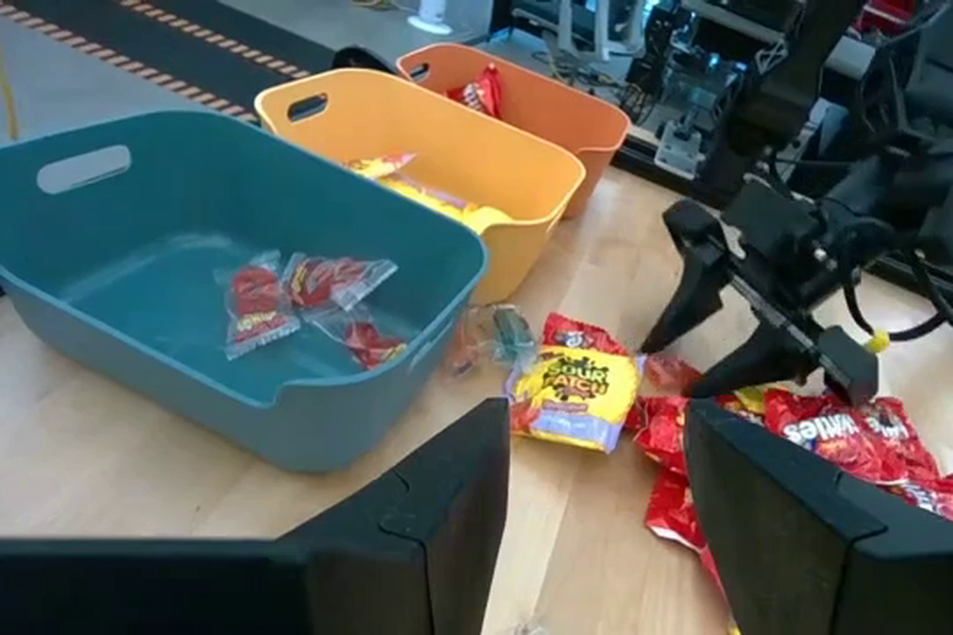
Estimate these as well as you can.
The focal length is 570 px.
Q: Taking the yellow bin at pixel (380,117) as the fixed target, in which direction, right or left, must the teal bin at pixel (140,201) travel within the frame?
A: right
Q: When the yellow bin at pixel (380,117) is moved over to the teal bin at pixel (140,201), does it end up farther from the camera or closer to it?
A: closer
